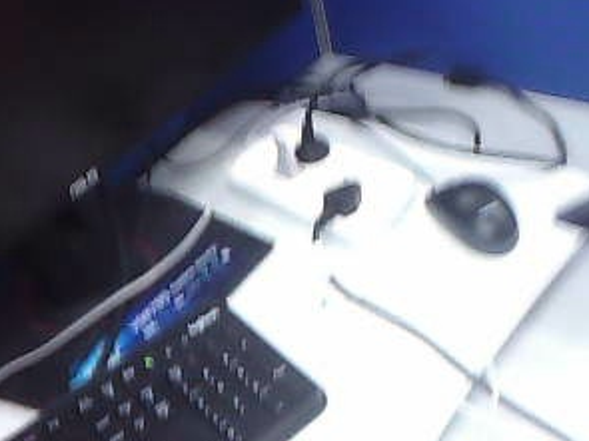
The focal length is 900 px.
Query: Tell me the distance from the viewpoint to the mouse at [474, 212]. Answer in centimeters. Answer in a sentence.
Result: The range from the camera to the mouse at [474, 212] is 79.9 centimeters.
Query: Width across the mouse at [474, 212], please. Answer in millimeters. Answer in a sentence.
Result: The width of the mouse at [474, 212] is 57 millimeters.
